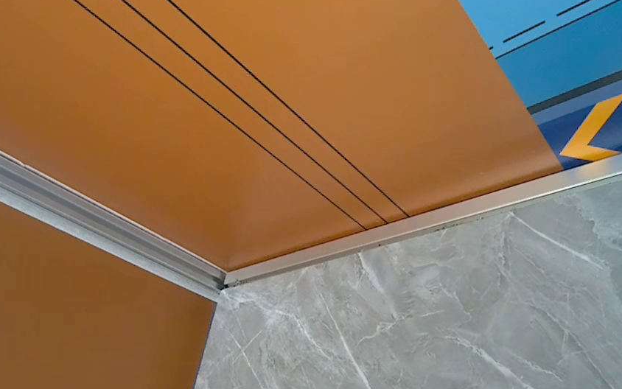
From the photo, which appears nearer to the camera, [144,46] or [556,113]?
[556,113]

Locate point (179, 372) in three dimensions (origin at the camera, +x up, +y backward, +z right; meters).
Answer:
(-0.276, -0.826, -0.210)

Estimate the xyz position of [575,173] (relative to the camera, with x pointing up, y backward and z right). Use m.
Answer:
(0.020, -0.478, 0.270)

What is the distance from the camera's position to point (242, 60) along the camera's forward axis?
0.49m

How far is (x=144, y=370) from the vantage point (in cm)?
78.6

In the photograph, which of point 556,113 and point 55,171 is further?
point 55,171

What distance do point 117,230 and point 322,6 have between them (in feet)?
1.70

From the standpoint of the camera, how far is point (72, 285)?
29.54 inches

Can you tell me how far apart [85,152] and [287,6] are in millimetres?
367

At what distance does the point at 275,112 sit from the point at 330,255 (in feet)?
0.76

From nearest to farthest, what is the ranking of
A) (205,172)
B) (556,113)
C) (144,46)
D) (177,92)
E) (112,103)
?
(556,113) → (144,46) → (177,92) → (112,103) → (205,172)

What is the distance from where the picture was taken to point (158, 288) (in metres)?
0.84

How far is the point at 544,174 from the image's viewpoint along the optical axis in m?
0.52

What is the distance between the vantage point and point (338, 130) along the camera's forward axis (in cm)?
53.5

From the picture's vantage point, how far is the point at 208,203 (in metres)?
0.71

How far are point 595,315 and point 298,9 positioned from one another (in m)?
0.34

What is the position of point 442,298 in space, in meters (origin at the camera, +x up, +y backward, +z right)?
(-0.105, -0.507, 0.141)

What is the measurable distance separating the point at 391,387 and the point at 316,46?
323 millimetres

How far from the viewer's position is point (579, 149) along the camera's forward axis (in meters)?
0.47

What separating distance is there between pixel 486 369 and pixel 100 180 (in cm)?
55.0

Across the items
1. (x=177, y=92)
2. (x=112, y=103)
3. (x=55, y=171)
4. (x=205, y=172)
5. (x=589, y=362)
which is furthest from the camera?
(x=55, y=171)

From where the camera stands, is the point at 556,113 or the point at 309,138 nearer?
the point at 556,113

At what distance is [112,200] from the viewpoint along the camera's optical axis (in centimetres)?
75.9
